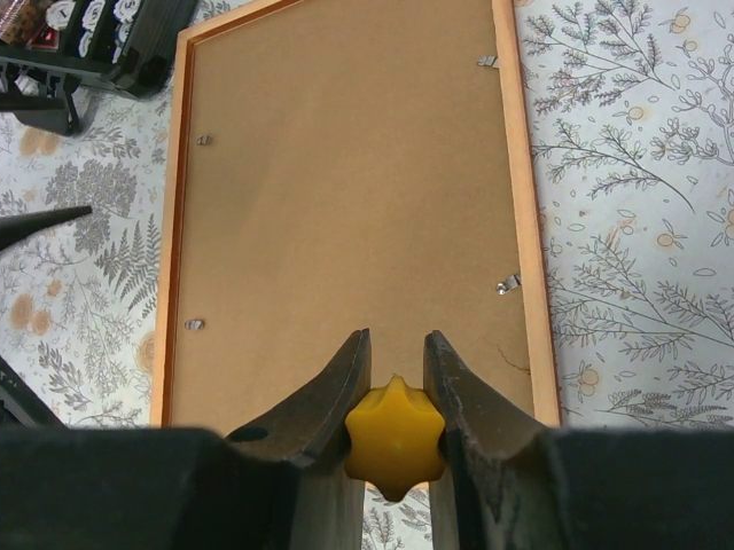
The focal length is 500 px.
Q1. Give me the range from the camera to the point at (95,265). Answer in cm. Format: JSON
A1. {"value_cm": 53.4}

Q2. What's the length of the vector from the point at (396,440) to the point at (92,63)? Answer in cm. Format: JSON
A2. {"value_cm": 57.4}

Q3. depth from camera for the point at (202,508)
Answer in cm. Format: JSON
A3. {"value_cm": 3.2}

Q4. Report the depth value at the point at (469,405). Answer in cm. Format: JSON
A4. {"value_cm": 8.6}

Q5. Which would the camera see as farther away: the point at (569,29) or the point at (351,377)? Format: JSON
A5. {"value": "point at (569,29)"}

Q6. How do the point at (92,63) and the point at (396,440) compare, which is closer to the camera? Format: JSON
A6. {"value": "point at (396,440)"}

